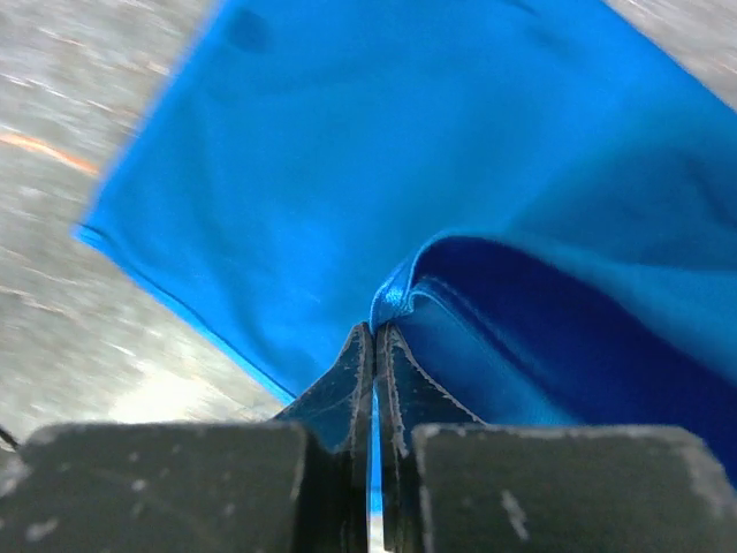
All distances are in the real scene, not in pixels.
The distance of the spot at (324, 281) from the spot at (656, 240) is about 0.15 m.
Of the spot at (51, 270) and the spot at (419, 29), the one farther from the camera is the spot at (51, 270).
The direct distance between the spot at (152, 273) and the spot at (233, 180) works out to 0.07 m.
